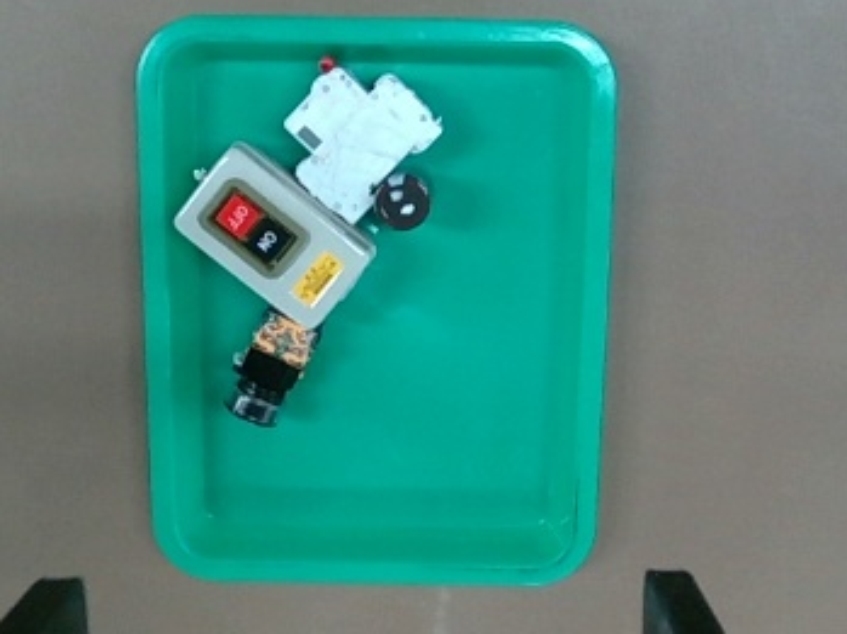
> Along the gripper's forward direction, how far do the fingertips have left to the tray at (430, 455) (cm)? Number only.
41
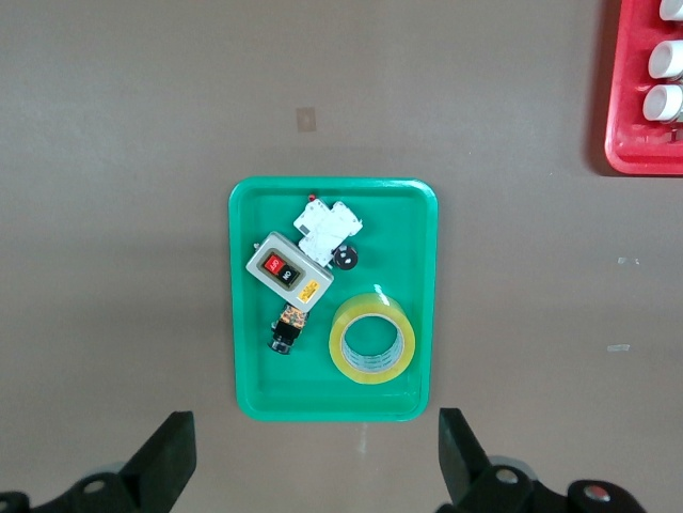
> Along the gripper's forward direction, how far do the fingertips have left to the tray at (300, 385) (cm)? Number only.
42
